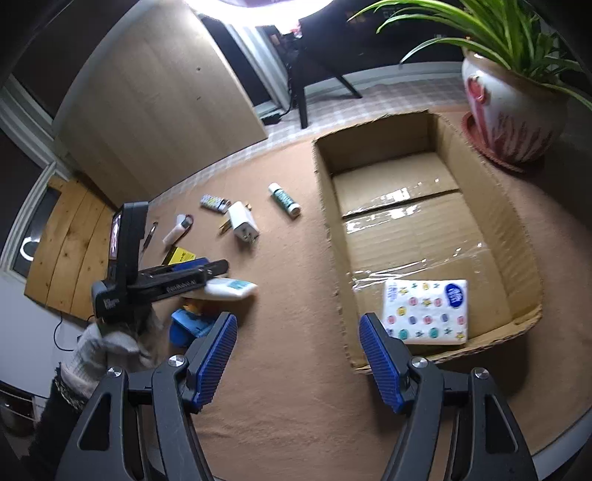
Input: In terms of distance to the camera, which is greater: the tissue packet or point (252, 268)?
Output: point (252, 268)
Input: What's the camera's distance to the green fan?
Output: not visible
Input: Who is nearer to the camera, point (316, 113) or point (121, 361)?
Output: point (121, 361)
